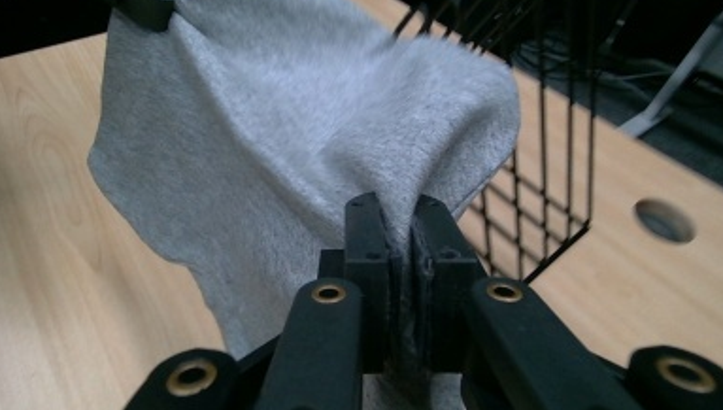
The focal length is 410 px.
measured depth of the spot at column 605, row 197 (cm): 37.1
depth at the spot at column 338, row 318 (cm): 6.3
the spot at column 589, row 335 z-depth (cm): 28.6
